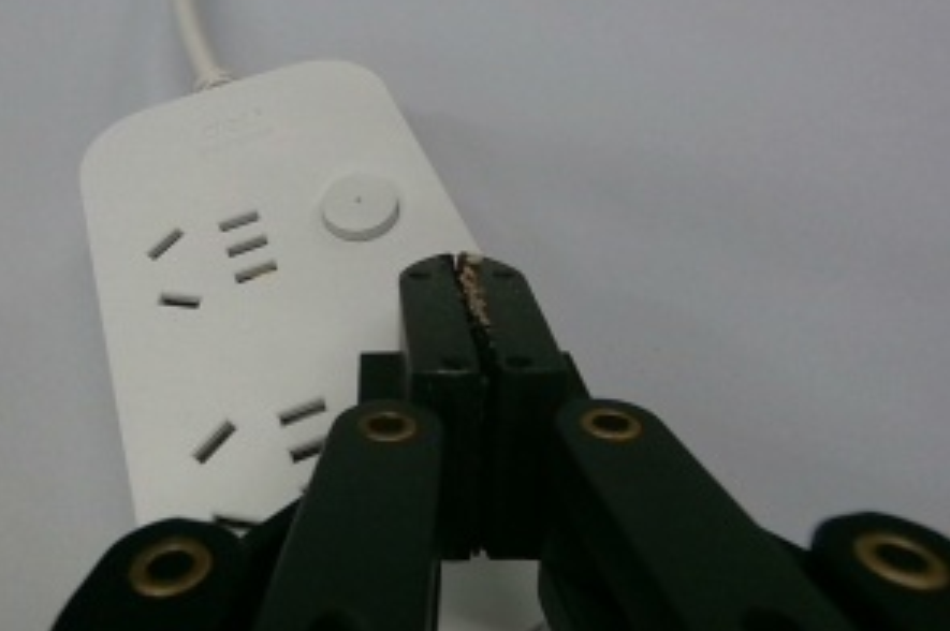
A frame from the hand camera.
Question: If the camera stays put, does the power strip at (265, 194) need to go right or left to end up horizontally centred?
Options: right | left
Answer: right

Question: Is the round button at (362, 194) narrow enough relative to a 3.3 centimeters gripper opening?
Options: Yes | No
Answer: Yes

